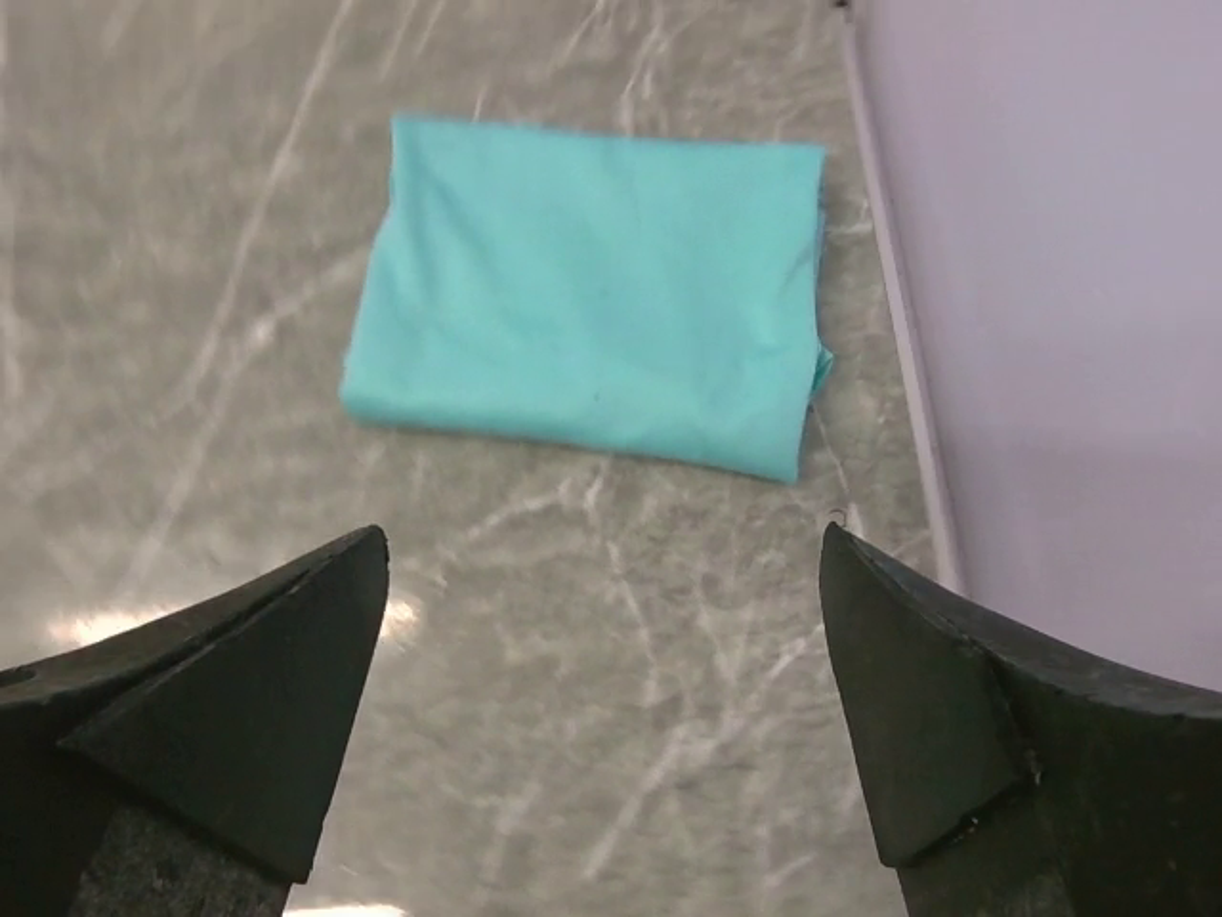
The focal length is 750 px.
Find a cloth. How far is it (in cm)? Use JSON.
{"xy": [587, 291], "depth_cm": 40.5}
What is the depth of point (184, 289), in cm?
44.1
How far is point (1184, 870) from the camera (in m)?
0.06
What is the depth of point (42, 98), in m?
0.48
